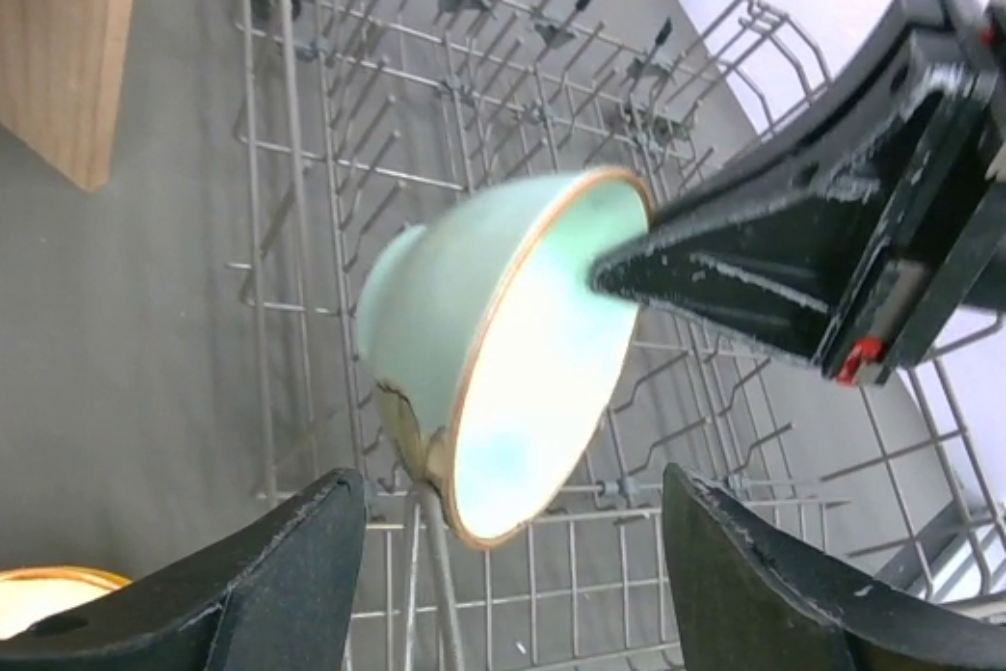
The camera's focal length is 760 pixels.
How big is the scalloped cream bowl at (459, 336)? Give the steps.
Real span ≈ 10.2 cm
Edge pixels: (470, 543), (511, 181)
Span in the image = √((511 - 470)² + (543 - 181)²) = 364 px
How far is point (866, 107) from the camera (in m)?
0.197
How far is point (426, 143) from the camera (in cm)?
57.0
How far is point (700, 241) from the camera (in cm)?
23.6
